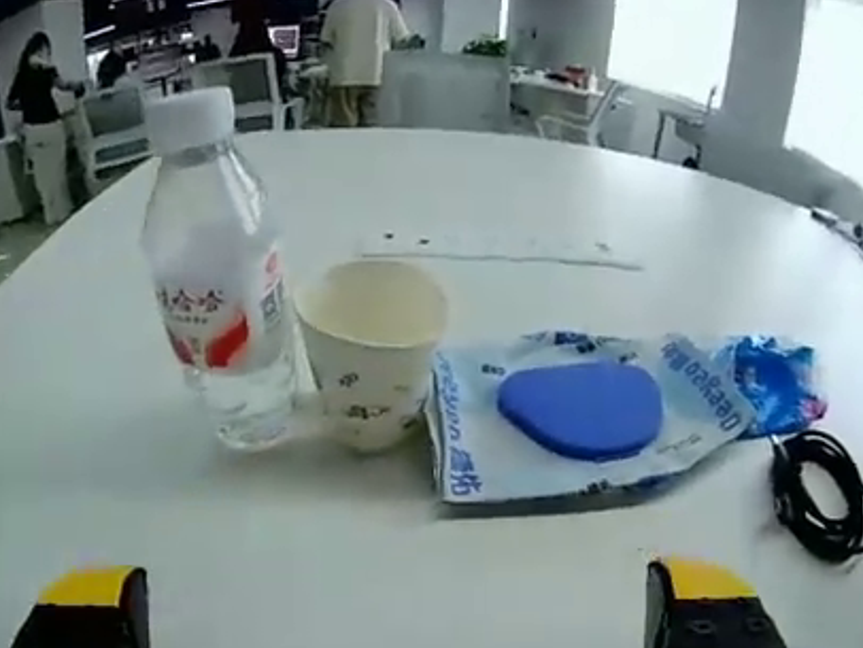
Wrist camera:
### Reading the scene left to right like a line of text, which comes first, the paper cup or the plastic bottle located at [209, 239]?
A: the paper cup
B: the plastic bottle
B

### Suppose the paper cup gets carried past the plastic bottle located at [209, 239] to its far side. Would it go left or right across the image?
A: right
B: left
B

